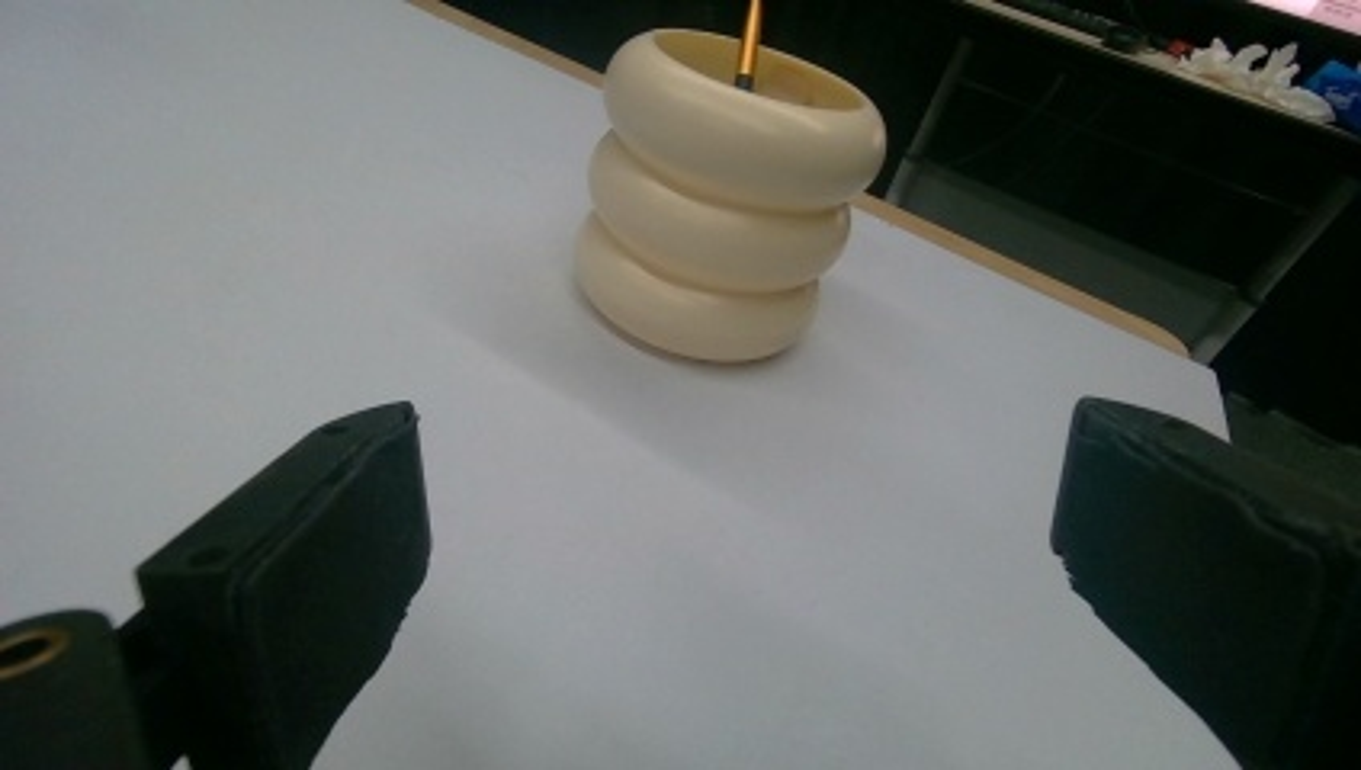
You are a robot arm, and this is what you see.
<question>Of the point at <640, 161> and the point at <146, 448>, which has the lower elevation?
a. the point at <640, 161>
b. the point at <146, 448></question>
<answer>b. the point at <146, 448></answer>
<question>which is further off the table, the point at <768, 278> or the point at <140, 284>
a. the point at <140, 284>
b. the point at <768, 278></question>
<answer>b. the point at <768, 278></answer>
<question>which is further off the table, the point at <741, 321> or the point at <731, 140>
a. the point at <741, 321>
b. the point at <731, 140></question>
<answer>b. the point at <731, 140></answer>
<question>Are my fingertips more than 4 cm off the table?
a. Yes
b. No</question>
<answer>a. Yes</answer>
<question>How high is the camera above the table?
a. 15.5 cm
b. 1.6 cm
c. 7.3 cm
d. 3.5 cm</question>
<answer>a. 15.5 cm</answer>
